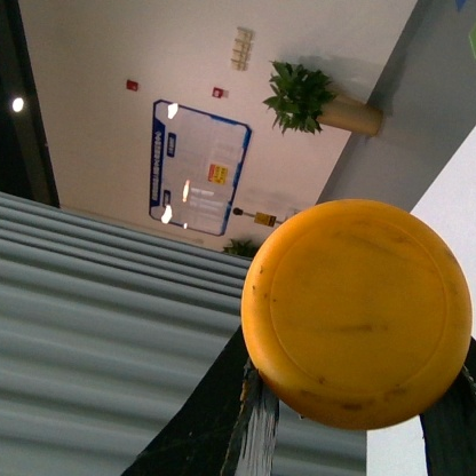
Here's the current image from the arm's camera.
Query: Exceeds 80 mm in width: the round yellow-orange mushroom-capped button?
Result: no
